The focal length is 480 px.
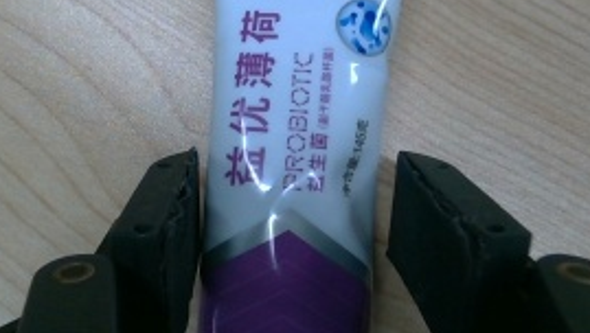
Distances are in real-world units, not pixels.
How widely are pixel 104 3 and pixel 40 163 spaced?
0.141 ft

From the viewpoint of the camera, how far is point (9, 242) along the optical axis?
0.11 meters

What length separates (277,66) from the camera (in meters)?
0.10

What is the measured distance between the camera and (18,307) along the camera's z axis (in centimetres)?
10.9

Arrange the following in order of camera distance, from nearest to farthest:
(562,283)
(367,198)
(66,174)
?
(562,283) → (367,198) → (66,174)

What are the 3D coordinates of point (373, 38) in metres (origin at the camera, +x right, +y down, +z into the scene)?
(0.016, -0.027, 0.101)

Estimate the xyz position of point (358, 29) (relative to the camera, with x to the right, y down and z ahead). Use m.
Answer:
(0.013, -0.029, 0.101)

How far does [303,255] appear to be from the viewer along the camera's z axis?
93 millimetres

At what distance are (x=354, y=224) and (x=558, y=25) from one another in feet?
0.23

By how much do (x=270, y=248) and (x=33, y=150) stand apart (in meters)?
0.07

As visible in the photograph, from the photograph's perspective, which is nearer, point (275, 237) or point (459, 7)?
point (275, 237)

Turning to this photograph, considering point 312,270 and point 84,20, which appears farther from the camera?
point 84,20

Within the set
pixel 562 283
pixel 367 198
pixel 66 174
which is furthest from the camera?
pixel 66 174

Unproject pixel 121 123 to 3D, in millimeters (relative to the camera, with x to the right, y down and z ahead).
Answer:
(-42, -10, 113)

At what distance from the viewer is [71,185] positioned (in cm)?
11.2

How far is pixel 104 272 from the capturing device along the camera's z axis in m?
0.06

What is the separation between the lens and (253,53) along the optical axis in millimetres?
99

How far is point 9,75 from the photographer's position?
0.372ft

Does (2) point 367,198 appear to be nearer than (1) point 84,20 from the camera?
Yes

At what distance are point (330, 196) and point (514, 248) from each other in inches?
1.48

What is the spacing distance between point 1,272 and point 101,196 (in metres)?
0.03

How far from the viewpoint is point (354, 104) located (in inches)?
3.89
